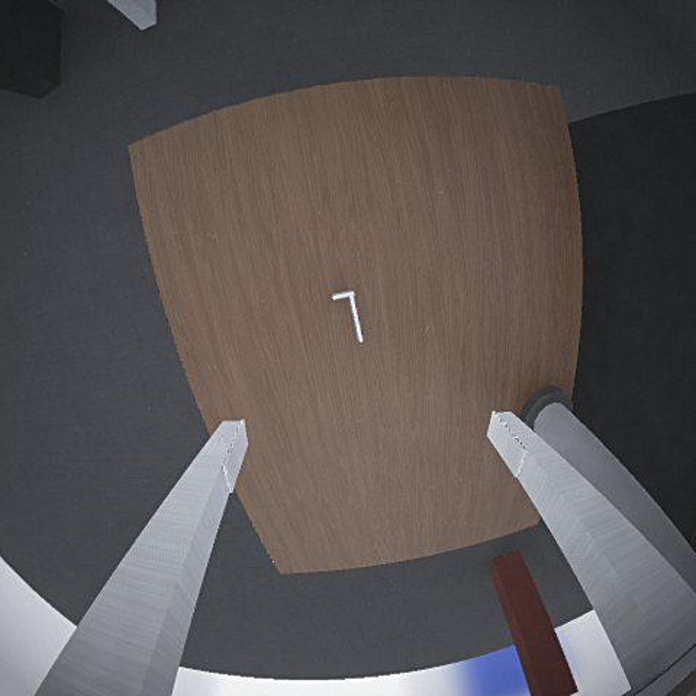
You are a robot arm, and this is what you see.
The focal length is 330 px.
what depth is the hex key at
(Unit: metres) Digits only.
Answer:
0.354
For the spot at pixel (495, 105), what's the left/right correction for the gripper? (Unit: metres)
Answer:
right: 0.171
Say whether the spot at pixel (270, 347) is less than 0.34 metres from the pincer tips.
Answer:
yes
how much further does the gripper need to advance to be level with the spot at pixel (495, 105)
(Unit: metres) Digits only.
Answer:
0.237
